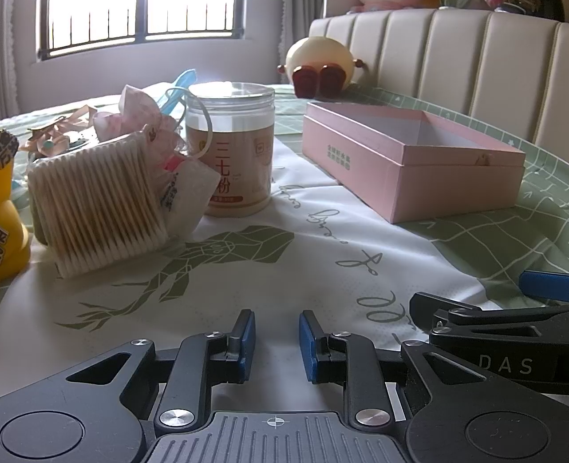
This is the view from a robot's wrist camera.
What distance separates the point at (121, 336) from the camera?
14.4 cm.
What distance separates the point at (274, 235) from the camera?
23.8 cm.
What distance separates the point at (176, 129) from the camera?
23.7 cm.
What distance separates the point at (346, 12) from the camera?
128.1 cm.
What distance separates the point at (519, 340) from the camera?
8.8 cm.
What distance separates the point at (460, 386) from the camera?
6.5 cm.
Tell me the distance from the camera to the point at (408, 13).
78.0 cm.
